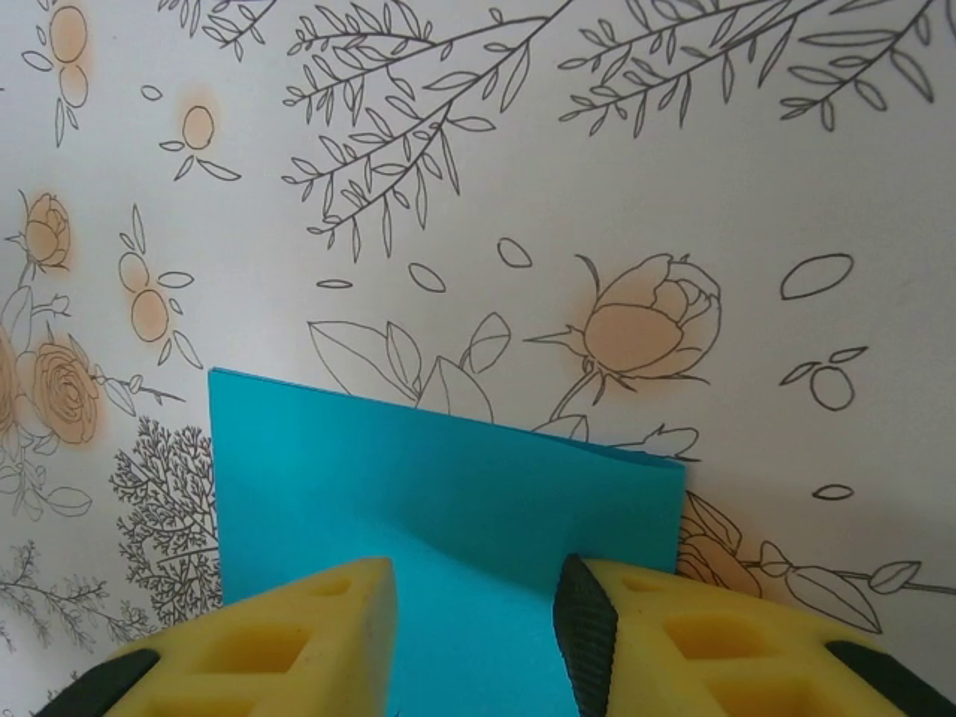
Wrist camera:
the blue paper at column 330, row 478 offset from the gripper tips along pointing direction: 2 cm.
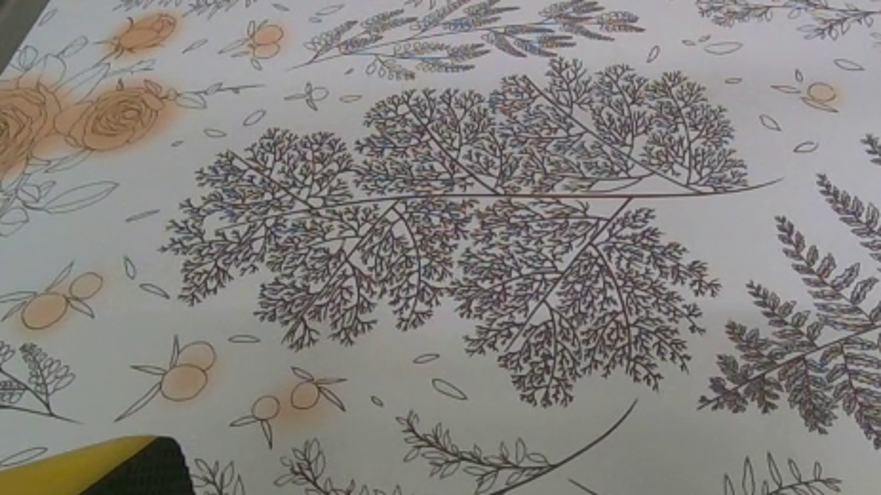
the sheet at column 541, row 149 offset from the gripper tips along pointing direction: 12 cm.
